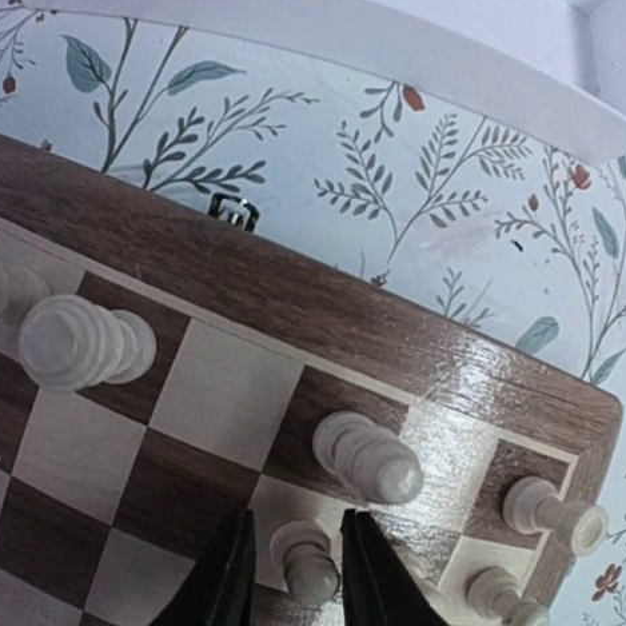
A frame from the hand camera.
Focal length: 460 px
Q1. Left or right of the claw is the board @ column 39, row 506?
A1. left

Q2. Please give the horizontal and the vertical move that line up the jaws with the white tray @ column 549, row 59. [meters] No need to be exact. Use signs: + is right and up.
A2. [0.11, 0.11]

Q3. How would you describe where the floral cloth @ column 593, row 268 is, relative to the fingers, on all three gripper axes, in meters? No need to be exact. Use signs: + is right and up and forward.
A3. [0.12, 0.03, 0.09]

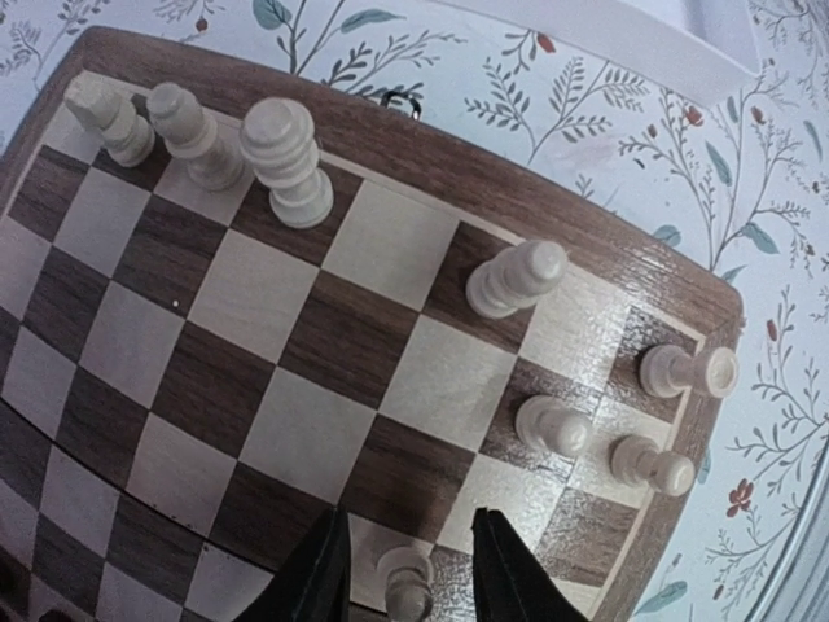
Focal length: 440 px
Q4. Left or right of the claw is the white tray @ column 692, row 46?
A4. right

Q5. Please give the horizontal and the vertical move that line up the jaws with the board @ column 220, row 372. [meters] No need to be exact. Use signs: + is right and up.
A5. [-0.05, 0.02]

